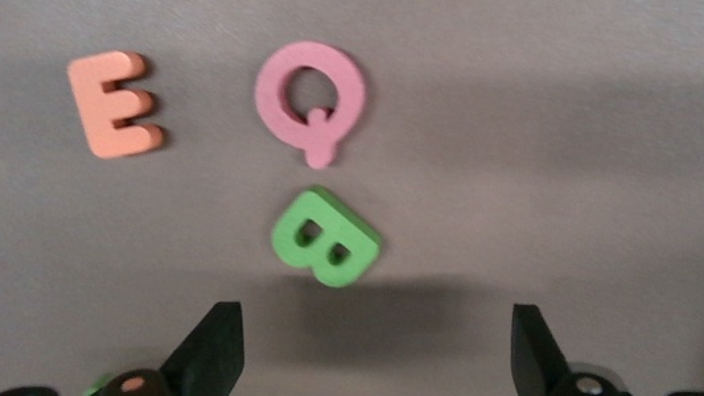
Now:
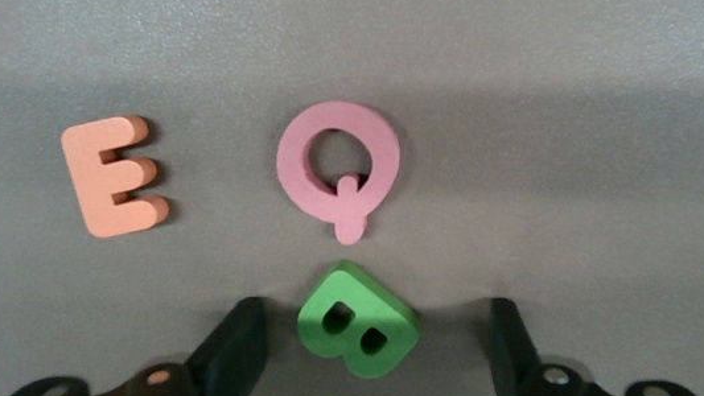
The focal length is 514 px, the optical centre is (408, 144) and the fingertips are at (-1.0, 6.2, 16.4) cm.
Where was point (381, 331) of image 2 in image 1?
[345, 245]
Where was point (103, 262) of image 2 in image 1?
[104, 181]
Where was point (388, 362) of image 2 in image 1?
[351, 272]
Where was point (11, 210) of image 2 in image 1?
[24, 134]
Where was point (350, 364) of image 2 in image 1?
[318, 274]
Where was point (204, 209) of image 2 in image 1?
[192, 137]
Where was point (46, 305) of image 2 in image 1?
[56, 219]
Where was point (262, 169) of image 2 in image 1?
[243, 102]
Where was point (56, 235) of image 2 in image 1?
[63, 157]
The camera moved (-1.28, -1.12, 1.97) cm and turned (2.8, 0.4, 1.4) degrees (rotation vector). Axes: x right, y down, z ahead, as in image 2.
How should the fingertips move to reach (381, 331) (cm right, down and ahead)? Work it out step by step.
In image 1: (345, 245)
Lens distortion: small
With the camera's turn undone = (345, 245) rotated by (-2.8, -0.4, -1.4) degrees = (343, 273)
Disparity in y = 273 - 331 = -58 px
Pixels from centre = 273 - 144 = 129 px
Depth = (focal length * move down - pixels from centre * move ahead) / disparity = (514 * (-1.12) - 129 * 1.97) / (-58) = (-575.68 - 254.13) / (-58) = -829.81 / (-58) = 14.3 cm
Right of the camera = (x - centre x) * depth / focal length = (381 - 408) * 14.3 / 514 = -0.8 cm
Down from the camera = (y - centre y) * depth / focal length = (331 - 144) * 14.3 / 514 = 5.2 cm
Offset = (right, down, depth) - fingertips = (-0.8, 5.2, 14.3) - (-1.0, 6.2, 16.4) = (0.2, -1.0, -2.1) cm
Is that point where the fingertips would close? maybe
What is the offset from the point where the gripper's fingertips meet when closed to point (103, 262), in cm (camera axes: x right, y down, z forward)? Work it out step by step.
In image 1: (104, 181)
Lens distortion: small
With the camera's turn undone = (104, 181) rotated by (-2.8, -0.4, -1.4) degrees = (99, 214)
Disparity in y = 214 - 262 = -48 px
Pixels from centre = 214 - 144 = 70 px
Depth = (focal length * move down - pixels from centre * move ahead) / disparity = (514 * (-1.12) - 70 * 1.97) / (-48) = (-575.68 - 137.9) / (-48) = -713.58 / (-48) = 14.9 cm
Right of the camera = (x - centre x) * depth / focal length = (103 - 408) * 14.9 / 514 = -8.8 cm
Down from the camera = (y - centre y) * depth / focal length = (262 - 144) * 14.9 / 514 = 3.4 cm
Offset = (right, down, depth) - fingertips = (-8.8, 3.4, 14.9) - (-1.0, 6.2, 16.4) = (-7.8, -2.8, -1.5) cm
Is that point where the fingertips would close? no
